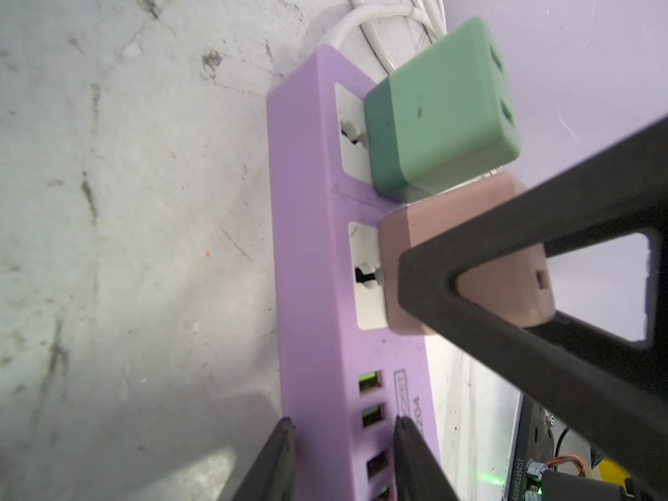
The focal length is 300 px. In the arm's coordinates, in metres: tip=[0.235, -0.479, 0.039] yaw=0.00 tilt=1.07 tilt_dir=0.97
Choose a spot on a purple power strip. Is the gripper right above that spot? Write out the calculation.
Purple power strip: pixel (311, 279)
Where the gripper would land: (346, 439)
Error right in the image ~ -0.017 m
Error up in the image ~ 0.044 m
Image right, in the arm's axes = (cos(yaw), sin(yaw)) = (cos(0.00), sin(0.00)) = (1.000, 0.000)
Image up, in the arm's axes = (-sin(yaw), cos(yaw)) = (0.000, 1.000)
Move = error right * image right + error up * image up = -0.017 * (1.000, 0.000) + 0.044 * (0.000, 1.000) = (-0.017, 0.044) m
New position = tip + move = (0.235, -0.479) + (-0.017, 0.044) = (0.218, -0.435) m
Length of the move = sqrt((-0.017)**2 + 0.044**2) = 0.047 m
Lined up (within 0.02 m)? 0.047 >= 0.02, so no
